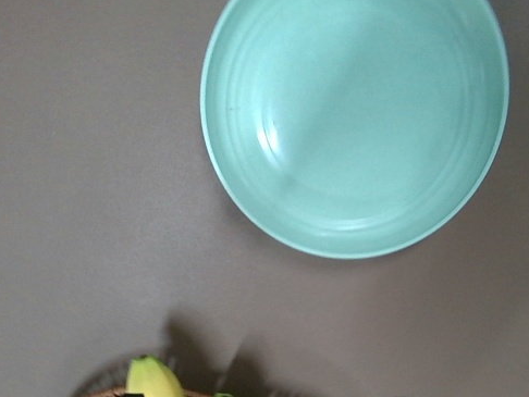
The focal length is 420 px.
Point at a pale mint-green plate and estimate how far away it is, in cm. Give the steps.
Position in the image: (354, 110)
Edge pixels: (203, 127), (503, 127)
Apparent span = 503 − 203 = 300 px
True span ≈ 19.5 cm
Distance = focal length × true span / apparent span = 420 × 19.5 / 300 = 27.3 cm
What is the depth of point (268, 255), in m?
0.327
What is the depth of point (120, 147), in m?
0.297
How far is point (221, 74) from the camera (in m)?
0.272
